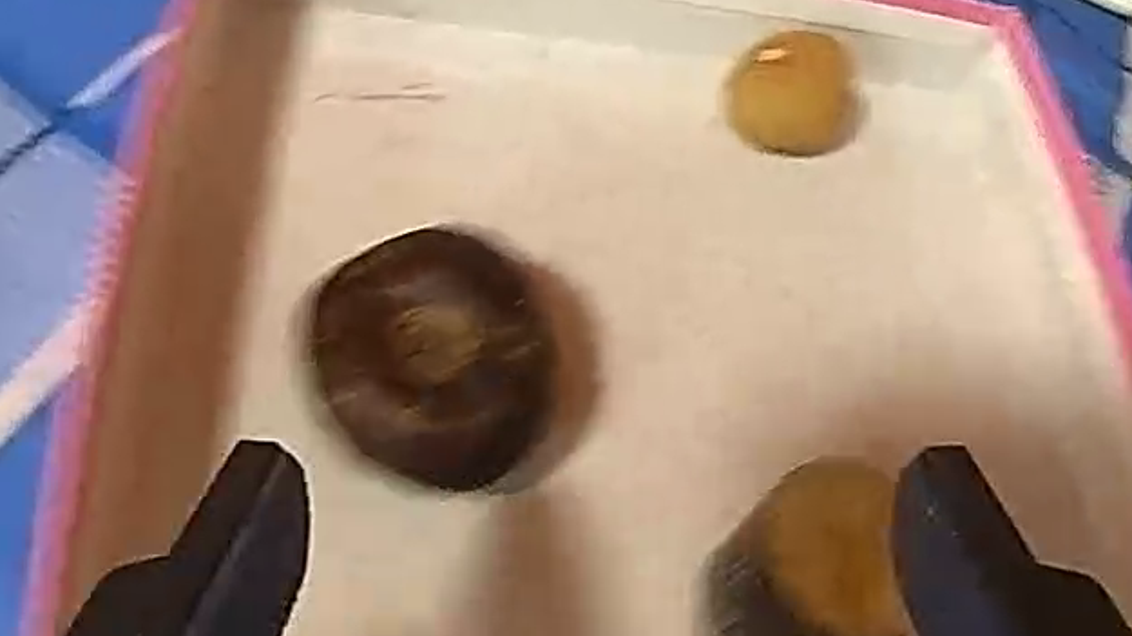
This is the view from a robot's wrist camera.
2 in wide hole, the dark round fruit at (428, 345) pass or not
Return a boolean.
true

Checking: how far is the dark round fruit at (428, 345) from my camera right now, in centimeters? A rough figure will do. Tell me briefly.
In this image, the depth of the dark round fruit at (428, 345) is roughly 17 cm.

